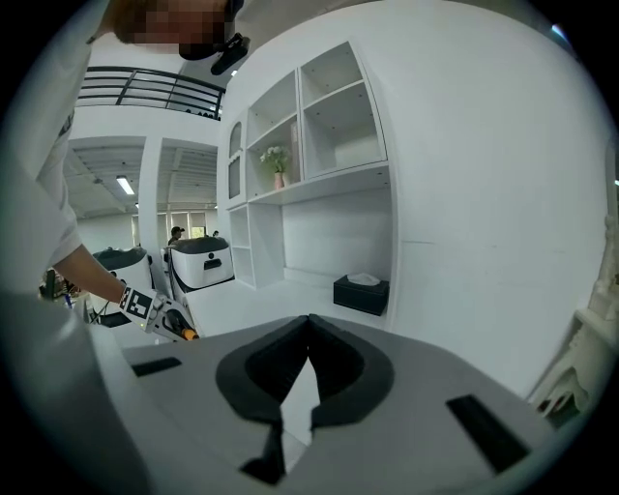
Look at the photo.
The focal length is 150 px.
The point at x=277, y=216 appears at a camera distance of 3.0 ft.
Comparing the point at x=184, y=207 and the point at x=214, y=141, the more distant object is the point at x=184, y=207.
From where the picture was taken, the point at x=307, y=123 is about 1.6 ft away.
